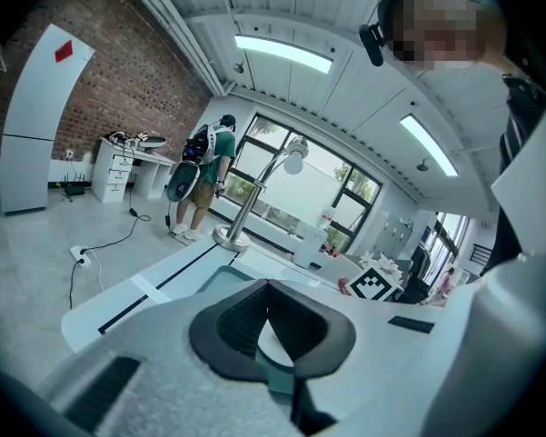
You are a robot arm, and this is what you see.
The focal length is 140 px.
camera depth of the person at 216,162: 1.4 m
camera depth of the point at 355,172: 2.9 m
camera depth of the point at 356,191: 3.0 m
